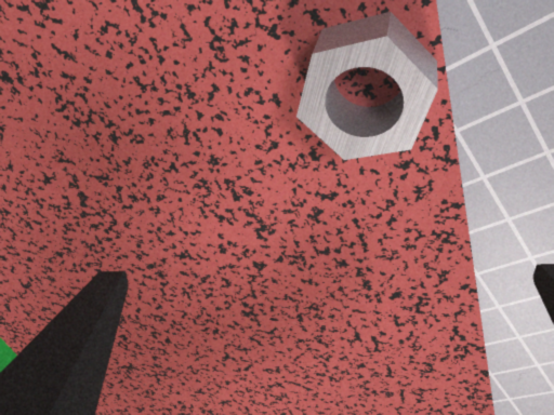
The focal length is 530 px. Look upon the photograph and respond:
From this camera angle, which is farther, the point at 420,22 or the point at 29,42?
the point at 29,42

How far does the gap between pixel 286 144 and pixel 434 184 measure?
0.058m

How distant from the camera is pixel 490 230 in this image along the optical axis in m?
0.211

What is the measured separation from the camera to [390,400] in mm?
298

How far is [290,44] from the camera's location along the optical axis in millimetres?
179

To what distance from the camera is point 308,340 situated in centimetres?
28.0

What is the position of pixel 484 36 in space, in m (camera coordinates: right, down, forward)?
(0.064, -0.053, 0.165)

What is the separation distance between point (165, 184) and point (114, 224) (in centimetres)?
4.2

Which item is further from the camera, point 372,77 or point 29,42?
point 29,42

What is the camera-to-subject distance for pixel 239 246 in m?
0.246

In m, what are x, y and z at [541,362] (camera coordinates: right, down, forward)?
(0.126, 0.074, 0.253)

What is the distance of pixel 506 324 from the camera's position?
24.2 centimetres

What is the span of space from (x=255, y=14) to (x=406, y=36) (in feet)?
0.162

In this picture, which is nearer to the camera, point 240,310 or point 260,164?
point 260,164

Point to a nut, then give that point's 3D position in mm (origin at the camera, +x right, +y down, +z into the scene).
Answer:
(355, 120), at (27, -29, 180)

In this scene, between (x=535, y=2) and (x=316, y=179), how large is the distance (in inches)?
3.77

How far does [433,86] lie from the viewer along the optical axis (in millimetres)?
156

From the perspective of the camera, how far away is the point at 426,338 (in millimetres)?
259
